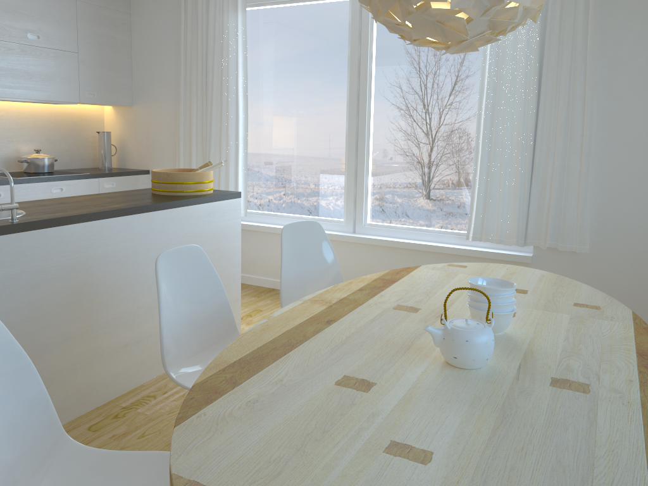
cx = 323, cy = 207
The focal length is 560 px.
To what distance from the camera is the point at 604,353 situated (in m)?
1.62

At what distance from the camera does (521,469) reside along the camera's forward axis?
104 centimetres

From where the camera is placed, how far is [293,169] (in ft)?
15.5

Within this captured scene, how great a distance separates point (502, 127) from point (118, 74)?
3.47m

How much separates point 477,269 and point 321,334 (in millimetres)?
1135

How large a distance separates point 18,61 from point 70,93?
50 cm

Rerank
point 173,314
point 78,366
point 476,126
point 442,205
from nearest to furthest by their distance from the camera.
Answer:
point 173,314
point 78,366
point 476,126
point 442,205

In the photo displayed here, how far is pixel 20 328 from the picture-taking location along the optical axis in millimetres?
2315

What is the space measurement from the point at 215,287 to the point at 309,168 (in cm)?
251

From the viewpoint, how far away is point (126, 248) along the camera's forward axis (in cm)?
280

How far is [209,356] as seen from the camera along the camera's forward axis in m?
2.15

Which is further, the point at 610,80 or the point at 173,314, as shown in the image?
the point at 610,80

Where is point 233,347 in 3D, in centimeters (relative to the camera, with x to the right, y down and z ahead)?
(-26, 40, 160)

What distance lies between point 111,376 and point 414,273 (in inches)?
62.2

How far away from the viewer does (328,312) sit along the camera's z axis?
193cm

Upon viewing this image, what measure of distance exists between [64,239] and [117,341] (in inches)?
24.7

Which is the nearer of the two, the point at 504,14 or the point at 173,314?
the point at 504,14

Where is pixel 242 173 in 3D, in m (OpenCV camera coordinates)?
(-0.70, -0.29, 4.78)

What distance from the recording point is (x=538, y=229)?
370 cm

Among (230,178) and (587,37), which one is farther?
(230,178)

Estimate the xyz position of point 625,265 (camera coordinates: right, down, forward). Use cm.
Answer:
(192, 37, 357)

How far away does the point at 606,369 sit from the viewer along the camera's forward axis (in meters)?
1.50

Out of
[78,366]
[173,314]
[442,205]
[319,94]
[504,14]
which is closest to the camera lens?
[504,14]
